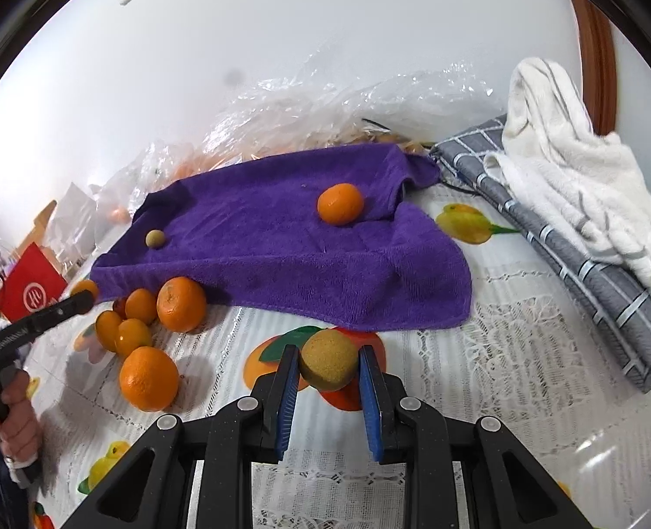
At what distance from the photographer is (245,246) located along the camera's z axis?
0.24m

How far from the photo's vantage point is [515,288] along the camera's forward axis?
148 millimetres

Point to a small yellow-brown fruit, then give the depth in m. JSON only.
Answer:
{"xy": [329, 365], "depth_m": 0.102}

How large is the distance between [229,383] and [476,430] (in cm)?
13.3

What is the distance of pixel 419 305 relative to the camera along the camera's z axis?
14.3cm

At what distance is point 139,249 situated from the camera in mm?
283

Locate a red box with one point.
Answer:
[30, 289]

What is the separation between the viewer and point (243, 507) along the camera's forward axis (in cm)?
3.6

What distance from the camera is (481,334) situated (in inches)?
5.16

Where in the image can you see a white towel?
(576, 172)

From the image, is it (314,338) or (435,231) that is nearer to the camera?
(314,338)

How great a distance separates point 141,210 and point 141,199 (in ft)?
0.30

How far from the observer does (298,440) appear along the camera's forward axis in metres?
0.11

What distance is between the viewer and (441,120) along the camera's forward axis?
0.29m

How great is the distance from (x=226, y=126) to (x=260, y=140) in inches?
2.89

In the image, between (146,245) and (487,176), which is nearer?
(487,176)

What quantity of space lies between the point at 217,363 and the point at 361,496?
11.6cm

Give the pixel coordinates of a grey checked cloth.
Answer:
[585, 267]

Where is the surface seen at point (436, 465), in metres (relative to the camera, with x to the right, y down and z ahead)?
(0.026, 0.047, 0.046)

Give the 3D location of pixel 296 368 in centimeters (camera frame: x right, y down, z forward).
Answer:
(-1.2, 4.1, 10.1)

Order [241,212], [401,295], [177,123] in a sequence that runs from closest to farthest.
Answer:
[401,295]
[241,212]
[177,123]
